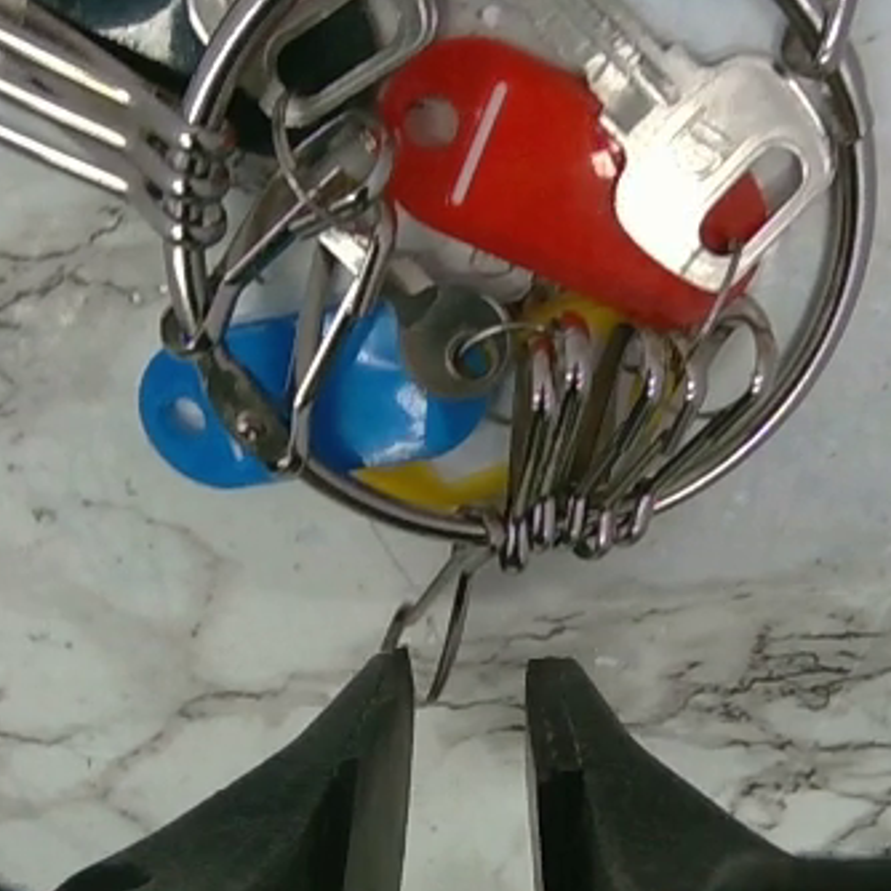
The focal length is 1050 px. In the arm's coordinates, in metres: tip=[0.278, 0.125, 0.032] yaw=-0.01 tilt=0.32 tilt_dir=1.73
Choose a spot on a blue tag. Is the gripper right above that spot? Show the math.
Blue tag: pixel (372, 420)
Going straight down, the gripper lands at: (478, 601)
Offset right in the image ≈ -0.012 m
Offset up in the image ≈ 0.035 m
Image right, in the arm's axes = (cos(yaw), sin(yaw)) = (cos(-0.01), sin(-0.01)) = (1.000, -0.010)
Image up, in the arm's axes = (-sin(yaw), cos(yaw)) = (0.010, 1.000)
Move = offset right × image right + offset up × image up = -0.012 × (1.000, -0.010) + 0.035 × (0.010, 1.000) = (-0.012, 0.035) m
Goal = tip + move = (0.278, 0.125) + (-0.012, 0.035) = (0.266, 0.160) m
Distance to move = √((-0.012)² + 0.035²) = 0.037 m
Lined up (within 0.02 m)? 0.037 ≥ 0.02, so no
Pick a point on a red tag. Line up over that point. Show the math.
Red tag: pixel (508, 161)
Going straight down, the gripper lands at: (478, 601)
Offset right in the image ≈ 0.005 m
Offset up in the image ≈ 0.067 m
Image right, in the arm's axes = (cos(yaw), sin(yaw)) = (cos(-0.01), sin(-0.01)) = (1.000, -0.010)
Image up, in the arm's axes = (-sin(yaw), cos(yaw)) = (0.010, 1.000)
Move = offset right × image right + offset up × image up = 0.005 × (1.000, -0.010) + 0.067 × (0.010, 1.000) = (0.006, 0.067) m
Goal = tip + move = (0.278, 0.125) + (0.006, 0.067) = (0.284, 0.192) m
Distance to move = √(0.006² + 0.067²) = 0.067 m
Lined up already (within 0.02 m)? 0.067 ≥ 0.02, so no
